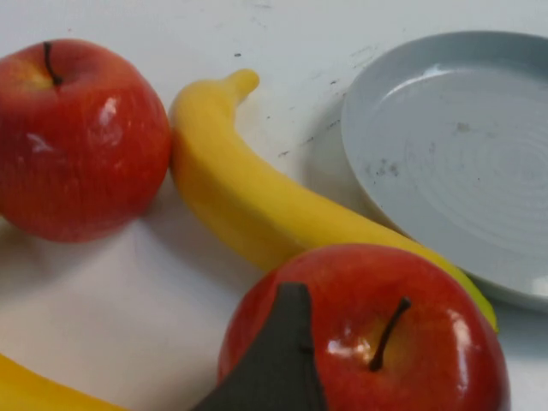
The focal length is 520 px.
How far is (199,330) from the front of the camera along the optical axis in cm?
20.6

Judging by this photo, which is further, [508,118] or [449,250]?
[508,118]

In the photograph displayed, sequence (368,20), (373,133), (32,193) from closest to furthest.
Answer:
(32,193) → (373,133) → (368,20)

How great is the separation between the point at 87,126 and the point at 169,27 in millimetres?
184

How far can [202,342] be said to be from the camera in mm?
202

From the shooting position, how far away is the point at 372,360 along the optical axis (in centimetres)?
13.0

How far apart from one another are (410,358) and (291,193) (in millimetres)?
90

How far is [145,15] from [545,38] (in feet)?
0.82

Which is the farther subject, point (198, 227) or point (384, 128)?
point (384, 128)

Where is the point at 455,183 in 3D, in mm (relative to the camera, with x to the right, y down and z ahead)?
(89, -14, 250)

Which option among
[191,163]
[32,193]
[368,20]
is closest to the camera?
[32,193]

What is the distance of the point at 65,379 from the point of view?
0.19 m

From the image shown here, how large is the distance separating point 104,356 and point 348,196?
12.9cm

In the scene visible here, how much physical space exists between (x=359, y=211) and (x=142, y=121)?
0.11 metres

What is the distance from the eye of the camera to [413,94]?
0.29 metres

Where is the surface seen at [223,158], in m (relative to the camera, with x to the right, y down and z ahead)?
(-0.019, -0.022, 0.214)

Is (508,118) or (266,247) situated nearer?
(266,247)

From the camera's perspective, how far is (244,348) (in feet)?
0.44

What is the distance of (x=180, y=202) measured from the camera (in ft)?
0.81

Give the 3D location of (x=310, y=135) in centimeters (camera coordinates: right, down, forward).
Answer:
(2.1, -4.1, 27.8)

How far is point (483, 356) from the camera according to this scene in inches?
5.07

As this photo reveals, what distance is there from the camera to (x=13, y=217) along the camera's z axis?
199 millimetres

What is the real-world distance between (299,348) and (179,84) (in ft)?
0.83
